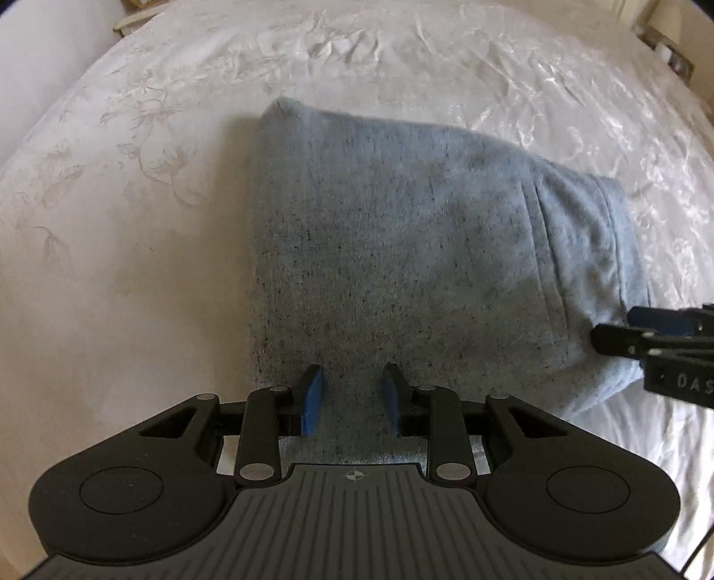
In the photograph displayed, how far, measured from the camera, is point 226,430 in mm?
88

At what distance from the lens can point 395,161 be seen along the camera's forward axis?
0.604 feet

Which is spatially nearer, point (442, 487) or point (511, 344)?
point (442, 487)

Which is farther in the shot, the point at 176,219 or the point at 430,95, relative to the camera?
the point at 430,95

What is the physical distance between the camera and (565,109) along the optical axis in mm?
296

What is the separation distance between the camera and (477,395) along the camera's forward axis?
14.6 centimetres

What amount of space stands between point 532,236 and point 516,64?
0.362 metres

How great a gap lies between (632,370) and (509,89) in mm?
326

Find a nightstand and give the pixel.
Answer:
[670,48]

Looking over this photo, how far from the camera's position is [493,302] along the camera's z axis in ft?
0.521

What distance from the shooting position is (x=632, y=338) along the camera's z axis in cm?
13.8

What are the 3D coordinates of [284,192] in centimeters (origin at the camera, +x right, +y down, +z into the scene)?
(-4.2, -5.9, 17.3)

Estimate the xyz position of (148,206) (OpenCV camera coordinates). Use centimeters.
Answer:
(-16.3, -7.1, 20.8)

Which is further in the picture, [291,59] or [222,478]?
[291,59]

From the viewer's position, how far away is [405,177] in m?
0.179

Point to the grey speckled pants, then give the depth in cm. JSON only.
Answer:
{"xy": [401, 249], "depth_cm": 16.4}

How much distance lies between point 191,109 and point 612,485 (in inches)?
15.36

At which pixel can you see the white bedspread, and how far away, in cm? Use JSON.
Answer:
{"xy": [133, 222], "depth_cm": 20.2}

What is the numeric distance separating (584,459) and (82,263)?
300mm

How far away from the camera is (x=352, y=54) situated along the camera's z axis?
12.51 inches
